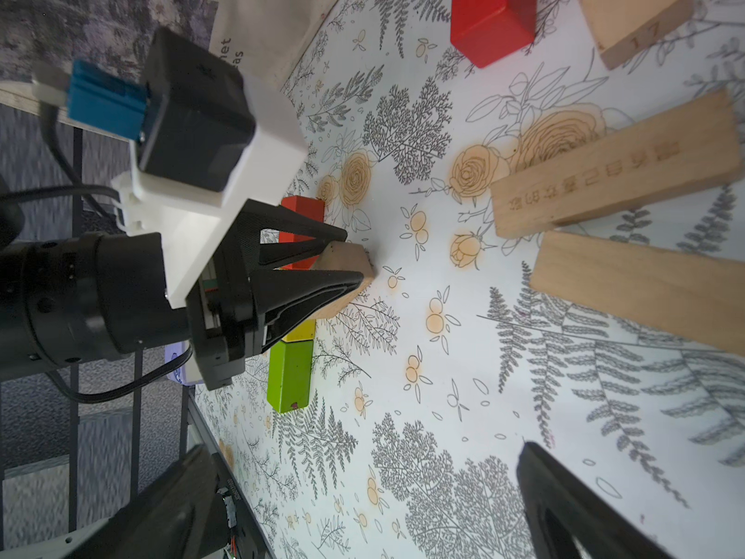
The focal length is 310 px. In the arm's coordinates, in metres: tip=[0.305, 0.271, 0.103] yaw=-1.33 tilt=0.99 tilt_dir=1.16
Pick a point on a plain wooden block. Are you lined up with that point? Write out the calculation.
Plain wooden block: pixel (727, 303)
Where the gripper would land if lowered straight down: (509, 401)
Offset right in the image ≈ 0.073 m
Offset up in the image ≈ 0.045 m
Image right, in the arm's axes = (cos(yaw), sin(yaw)) = (cos(-1.33), sin(-1.33)) = (0.238, -0.971)
Image up, in the arm's axes = (-sin(yaw), cos(yaw)) = (0.971, 0.238)
Move = offset right * image right + offset up * image up = 0.073 * (0.238, -0.971) + 0.045 * (0.971, 0.238) = (0.061, -0.060) m
New position = tip + move = (0.305, 0.271) + (0.061, -0.060) = (0.366, 0.211) m
Length of the move = sqrt(0.061^2 + (-0.060)^2) = 0.086 m
Lined up (within 0.02 m)? 0.086 >= 0.02, so no
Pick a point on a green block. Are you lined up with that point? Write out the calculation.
Green block: pixel (289, 354)
Where the gripper would land if lowered straight down: (509, 401)
Offset right in the image ≈ -0.186 m
Offset up in the image ≈ 0.002 m
Image right, in the arm's axes = (cos(yaw), sin(yaw)) = (cos(-1.33), sin(-1.33)) = (0.238, -0.971)
Image up, in the arm's axes = (-sin(yaw), cos(yaw)) = (0.971, 0.238)
Move = offset right * image right + offset up * image up = -0.186 * (0.238, -0.971) + 0.002 * (0.971, 0.238) = (-0.042, 0.181) m
New position = tip + move = (0.305, 0.271) + (-0.042, 0.181) = (0.263, 0.452) m
Length of the move = sqrt((-0.042)^2 + 0.181^2) = 0.186 m
Lined up (within 0.02 m)? 0.186 >= 0.02, so no
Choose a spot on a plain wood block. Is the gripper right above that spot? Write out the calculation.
Plain wood block: pixel (628, 24)
Where the gripper would land if lowered straight down: (509, 401)
Offset right in the image ≈ 0.054 m
Offset up in the image ≈ 0.137 m
Image right, in the arm's axes = (cos(yaw), sin(yaw)) = (cos(-1.33), sin(-1.33)) = (0.238, -0.971)
Image up, in the arm's axes = (-sin(yaw), cos(yaw)) = (0.971, 0.238)
Move = offset right * image right + offset up * image up = 0.054 * (0.238, -0.971) + 0.137 * (0.971, 0.238) = (0.146, -0.020) m
New position = tip + move = (0.305, 0.271) + (0.146, -0.020) = (0.451, 0.251) m
Length of the move = sqrt(0.146^2 + (-0.020)^2) = 0.147 m
Lined up (within 0.02 m)? 0.147 >= 0.02, so no
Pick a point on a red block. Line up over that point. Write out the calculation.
Red block: pixel (491, 26)
Where the gripper would land if lowered straight down: (509, 401)
Offset right in the image ≈ 0.010 m (measured parallel to the ground, though from here the point appears left of the landing spot)
Offset up in the image ≈ 0.160 m
Image right, in the arm's axes = (cos(yaw), sin(yaw)) = (cos(-1.33), sin(-1.33)) = (0.238, -0.971)
Image up, in the arm's axes = (-sin(yaw), cos(yaw)) = (0.971, 0.238)
Move = offset right * image right + offset up * image up = 0.010 * (0.238, -0.971) + 0.160 * (0.971, 0.238) = (0.158, 0.028) m
New position = tip + move = (0.305, 0.271) + (0.158, 0.028) = (0.463, 0.299) m
Length of the move = sqrt(0.158^2 + 0.028^2) = 0.160 m
Lined up before the move (within 0.02 m)? 0.160 >= 0.02, so no
